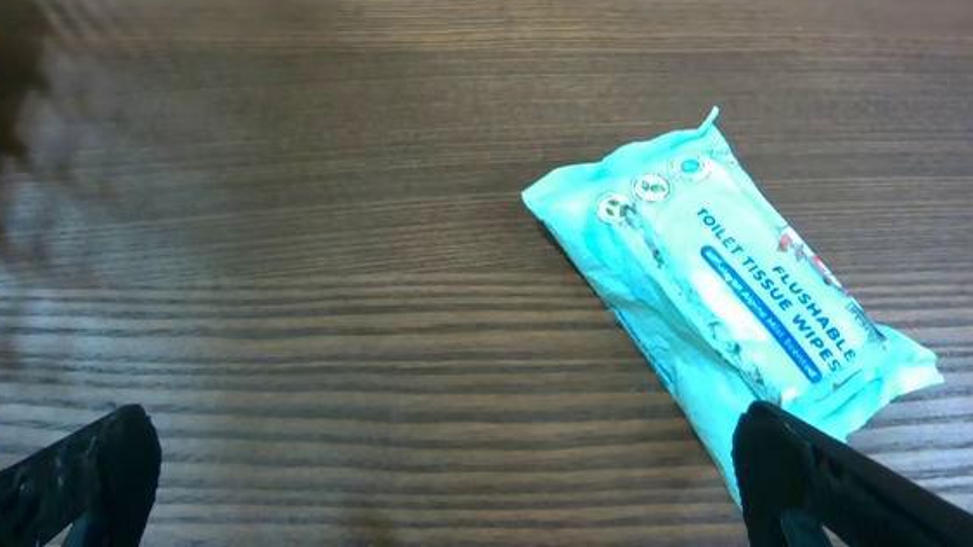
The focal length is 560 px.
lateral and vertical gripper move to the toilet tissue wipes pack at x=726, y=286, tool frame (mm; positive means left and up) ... (-89, -21)
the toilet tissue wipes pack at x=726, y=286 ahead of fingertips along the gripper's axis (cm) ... 8.3
